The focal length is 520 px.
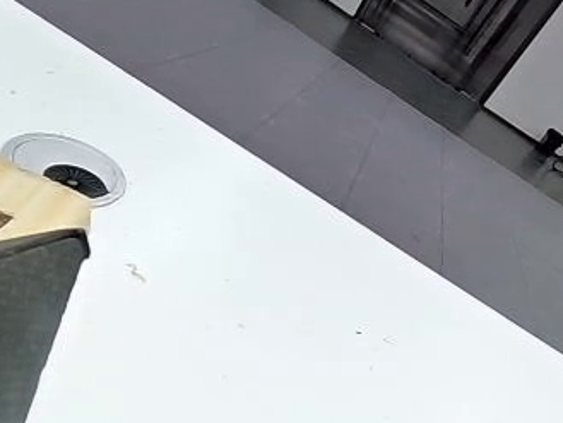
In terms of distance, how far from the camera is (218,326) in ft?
0.823

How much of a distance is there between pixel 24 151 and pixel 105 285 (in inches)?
3.73

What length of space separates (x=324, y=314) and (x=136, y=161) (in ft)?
0.474

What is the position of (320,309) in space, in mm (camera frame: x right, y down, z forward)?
(23, 56, 298)

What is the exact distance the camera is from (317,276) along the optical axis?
321 millimetres

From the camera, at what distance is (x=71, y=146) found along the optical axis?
0.998 ft

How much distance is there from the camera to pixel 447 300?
0.376 metres

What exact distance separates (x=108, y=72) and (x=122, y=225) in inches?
6.54

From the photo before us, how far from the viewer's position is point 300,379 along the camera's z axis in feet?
0.816

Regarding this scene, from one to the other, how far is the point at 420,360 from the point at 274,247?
0.112m

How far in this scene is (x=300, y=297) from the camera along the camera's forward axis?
0.973 ft

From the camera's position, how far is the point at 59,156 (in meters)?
0.293

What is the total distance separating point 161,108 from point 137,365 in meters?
0.226

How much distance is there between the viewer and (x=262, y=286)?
0.289 meters

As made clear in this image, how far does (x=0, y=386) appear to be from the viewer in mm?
77

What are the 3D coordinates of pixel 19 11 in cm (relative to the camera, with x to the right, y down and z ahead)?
(-19.0, -14.7, 40.6)

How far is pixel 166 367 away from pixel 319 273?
129mm

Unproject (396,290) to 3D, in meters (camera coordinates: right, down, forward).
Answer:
(0.080, 0.055, 0.353)
